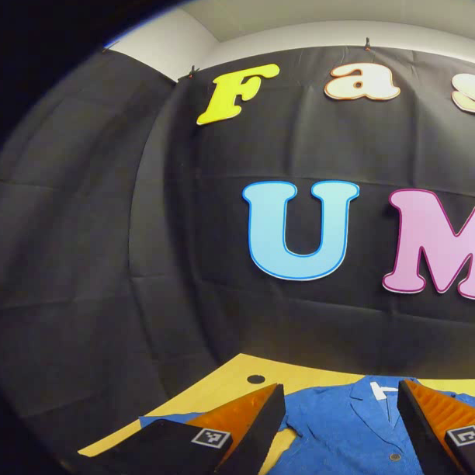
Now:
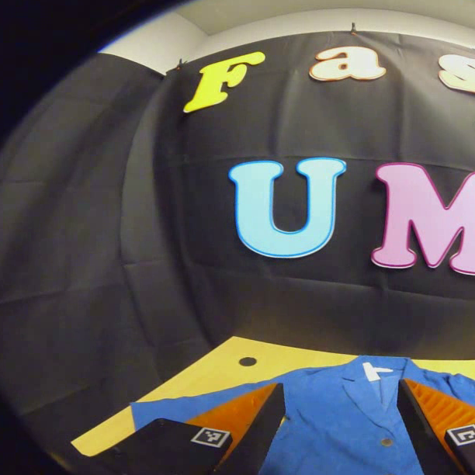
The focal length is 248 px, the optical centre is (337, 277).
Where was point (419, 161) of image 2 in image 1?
[431, 187]
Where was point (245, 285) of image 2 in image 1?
[255, 304]
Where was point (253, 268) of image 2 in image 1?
[264, 290]
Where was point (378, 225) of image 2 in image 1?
[389, 250]
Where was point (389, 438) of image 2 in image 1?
[397, 453]
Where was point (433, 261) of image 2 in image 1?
[442, 287]
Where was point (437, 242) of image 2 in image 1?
[446, 268]
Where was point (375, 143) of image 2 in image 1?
[389, 167]
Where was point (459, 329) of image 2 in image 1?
[464, 350]
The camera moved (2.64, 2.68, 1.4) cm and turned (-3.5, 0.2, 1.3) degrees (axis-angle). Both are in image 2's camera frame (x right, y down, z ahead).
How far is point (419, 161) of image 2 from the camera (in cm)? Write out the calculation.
Match in image 1: (431, 187)
Lens distortion: too large to triangulate
Depth ≈ 49.4 cm
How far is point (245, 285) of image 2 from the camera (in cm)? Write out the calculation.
Match in image 1: (255, 304)
Lens distortion: too large to triangulate
Depth ≈ 68.0 cm
